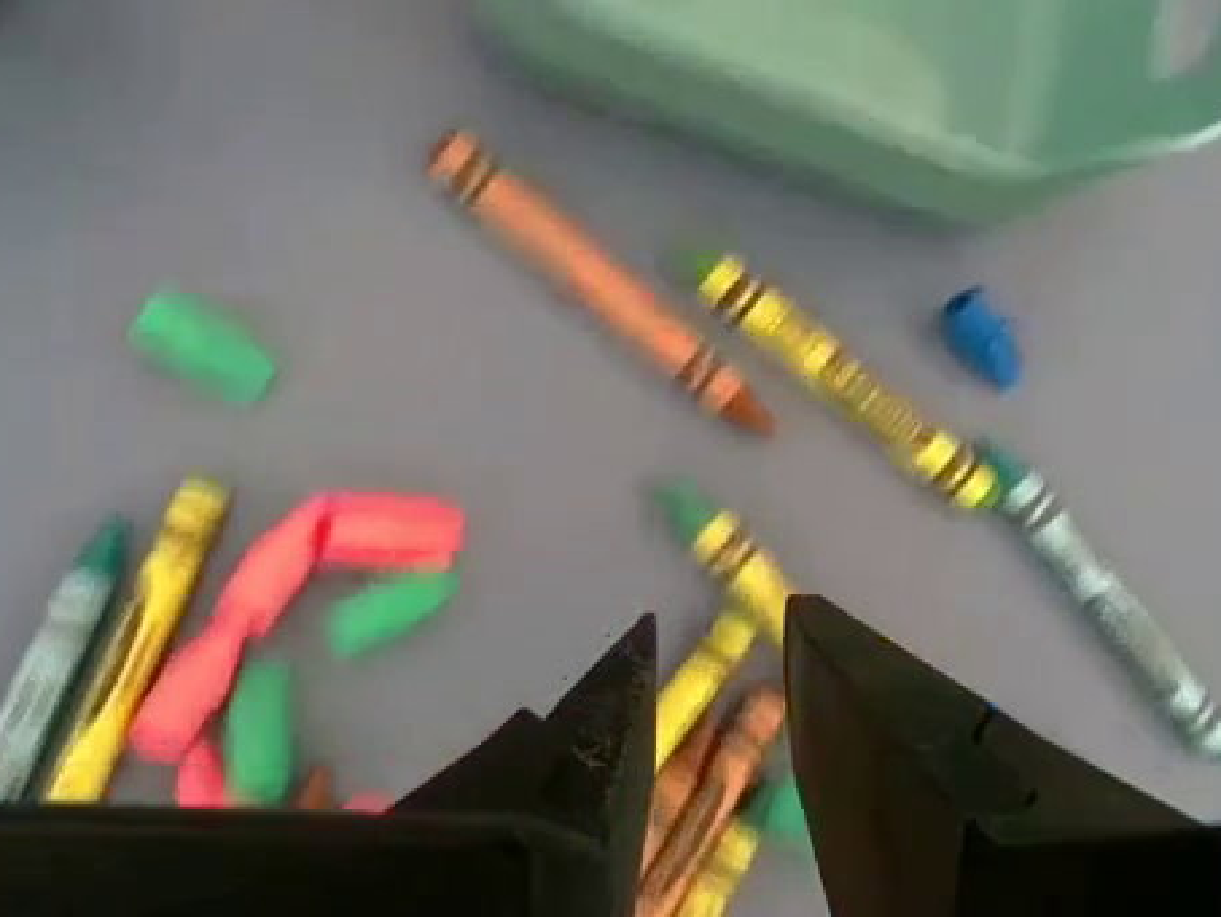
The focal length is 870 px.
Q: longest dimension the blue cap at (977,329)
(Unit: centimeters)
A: Probably 2.4 cm.
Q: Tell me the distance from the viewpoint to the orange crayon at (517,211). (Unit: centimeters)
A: Maybe 17.8 cm.
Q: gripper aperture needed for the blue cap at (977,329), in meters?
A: The blue cap at (977,329): about 0.014 m.
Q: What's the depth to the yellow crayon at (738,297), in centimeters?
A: Approximately 18.5 cm.
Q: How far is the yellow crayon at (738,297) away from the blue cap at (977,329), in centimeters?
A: Approximately 5.5 cm.
